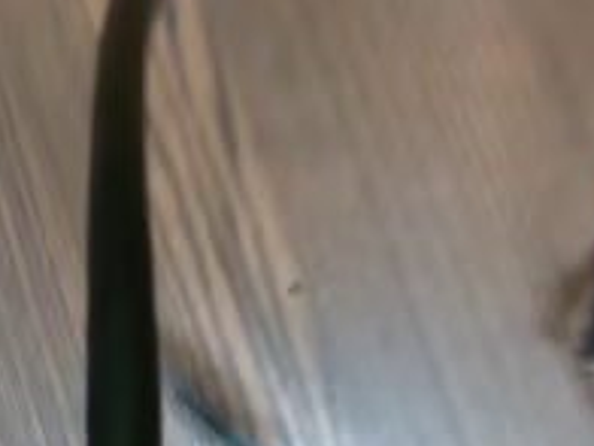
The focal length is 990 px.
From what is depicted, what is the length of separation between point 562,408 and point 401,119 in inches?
4.34

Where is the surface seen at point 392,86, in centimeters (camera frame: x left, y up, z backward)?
(-3.1, 4.7, -34.4)

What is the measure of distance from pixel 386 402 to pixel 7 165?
150 mm

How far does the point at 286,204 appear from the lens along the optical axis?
1.103 feet

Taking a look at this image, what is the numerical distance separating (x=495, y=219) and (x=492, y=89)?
4.5cm

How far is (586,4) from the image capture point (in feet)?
1.167

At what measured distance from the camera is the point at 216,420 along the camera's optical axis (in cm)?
32.8

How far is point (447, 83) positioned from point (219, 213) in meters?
0.090

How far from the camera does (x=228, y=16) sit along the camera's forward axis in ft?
1.104

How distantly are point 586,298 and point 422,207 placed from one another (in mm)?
63

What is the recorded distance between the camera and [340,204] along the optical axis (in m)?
0.339

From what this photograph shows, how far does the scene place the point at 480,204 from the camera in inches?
13.64

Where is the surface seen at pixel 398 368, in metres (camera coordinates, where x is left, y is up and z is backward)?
(-0.032, -0.048, -0.339)

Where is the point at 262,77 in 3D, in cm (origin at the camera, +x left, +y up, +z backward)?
(1.3, 5.0, -33.7)

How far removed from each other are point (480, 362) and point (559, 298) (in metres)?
0.034

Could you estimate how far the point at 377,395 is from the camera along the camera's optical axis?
1.106ft

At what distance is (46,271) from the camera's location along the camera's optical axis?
32.2cm

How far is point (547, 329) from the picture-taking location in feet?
1.140
